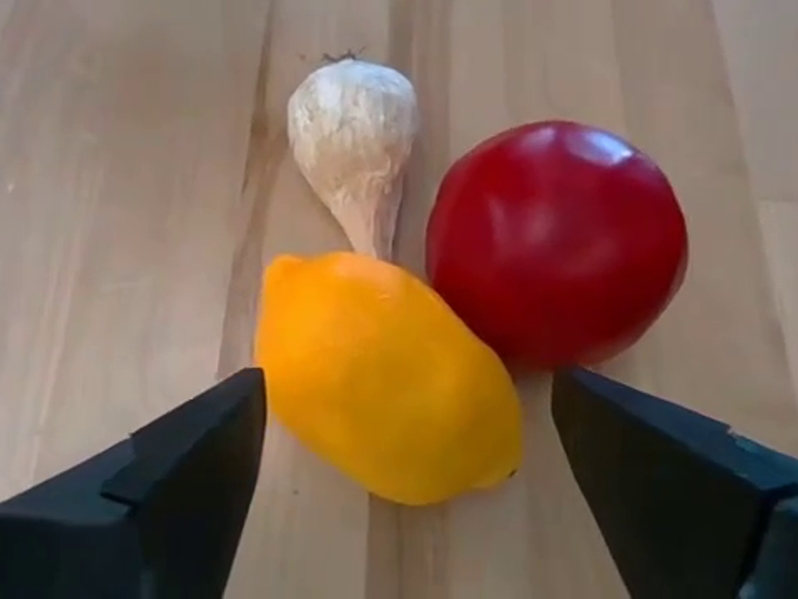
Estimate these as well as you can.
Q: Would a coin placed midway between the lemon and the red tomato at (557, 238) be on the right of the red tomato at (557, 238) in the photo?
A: No
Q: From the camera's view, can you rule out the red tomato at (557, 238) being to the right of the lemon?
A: No
